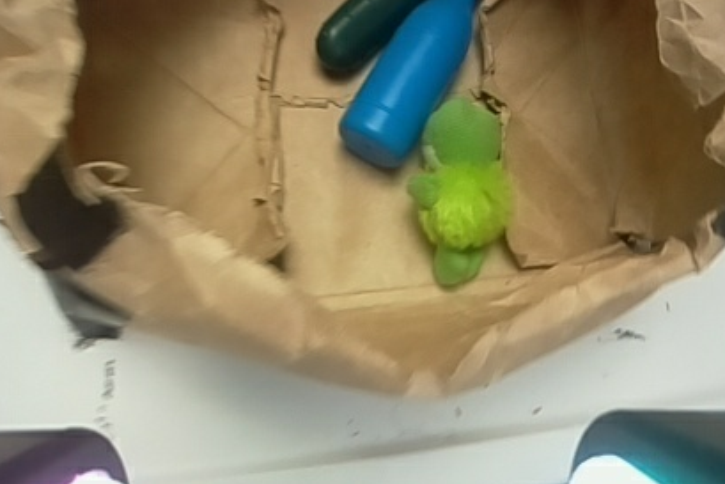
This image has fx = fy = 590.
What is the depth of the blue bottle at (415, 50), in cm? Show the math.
Actual size: about 3.1 cm
Opposite edges: (394, 37), (454, 75)
Size in pixels = sqrt((454 - 394)^2 + (75 - 37)^2) = 71 px
Depth = focal length * actual size / size in pixels = 590 * 3.1 / 71 = 25.8 cm
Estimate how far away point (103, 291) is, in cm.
16.0
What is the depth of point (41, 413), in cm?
25.9
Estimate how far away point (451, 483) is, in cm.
26.1
